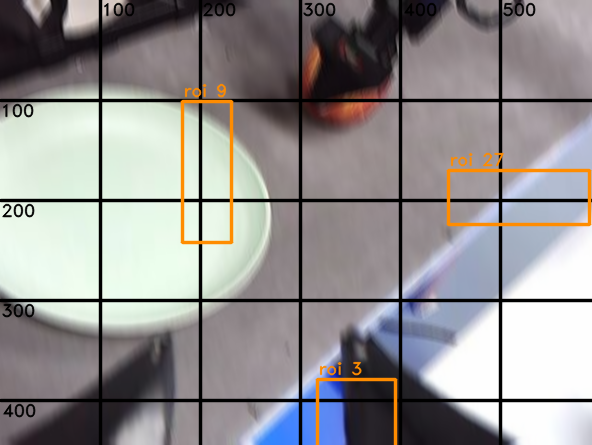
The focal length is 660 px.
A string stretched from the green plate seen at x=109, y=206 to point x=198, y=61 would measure 18.6 cm.
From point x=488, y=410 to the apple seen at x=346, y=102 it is 25.1 cm.
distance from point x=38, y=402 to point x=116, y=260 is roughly 9.9 cm
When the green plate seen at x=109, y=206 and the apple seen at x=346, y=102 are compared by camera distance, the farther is the apple.
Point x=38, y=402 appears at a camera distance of 34.9 cm.
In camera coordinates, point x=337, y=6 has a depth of 67.9 cm.
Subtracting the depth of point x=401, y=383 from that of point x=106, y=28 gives 42.0 cm.
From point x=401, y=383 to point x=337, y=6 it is 62.5 cm.
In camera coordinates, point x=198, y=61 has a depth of 56.4 cm.
